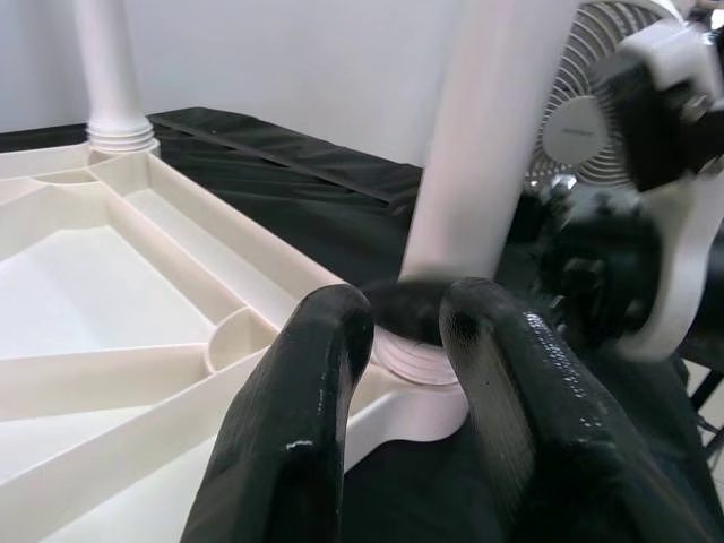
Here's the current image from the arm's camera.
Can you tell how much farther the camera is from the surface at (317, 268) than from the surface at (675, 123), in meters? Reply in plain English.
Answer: About 0.119 m further away.
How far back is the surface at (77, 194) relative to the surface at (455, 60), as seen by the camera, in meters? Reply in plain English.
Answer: It's 0.146 m deeper.
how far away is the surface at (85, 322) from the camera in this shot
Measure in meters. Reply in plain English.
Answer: The surface at (85, 322) sits about 0.227 m away.
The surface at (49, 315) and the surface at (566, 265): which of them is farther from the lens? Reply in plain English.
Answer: The more distant is the surface at (49, 315).
